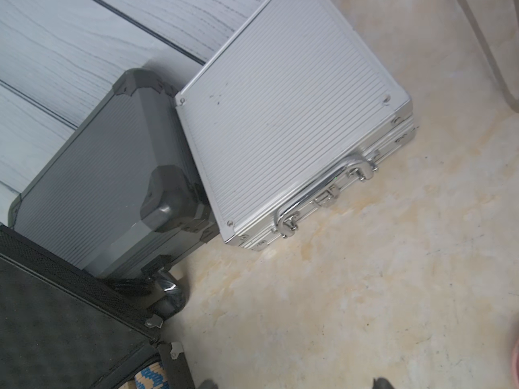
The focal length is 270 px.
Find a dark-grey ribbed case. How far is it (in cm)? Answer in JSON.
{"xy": [104, 184], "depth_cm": 31.4}
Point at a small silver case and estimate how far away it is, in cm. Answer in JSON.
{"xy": [283, 113], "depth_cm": 26.9}
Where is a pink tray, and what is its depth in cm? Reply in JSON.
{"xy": [517, 351], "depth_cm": 19.7}
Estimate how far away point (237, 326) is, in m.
0.321
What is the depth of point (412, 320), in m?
0.240
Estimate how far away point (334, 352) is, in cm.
26.6
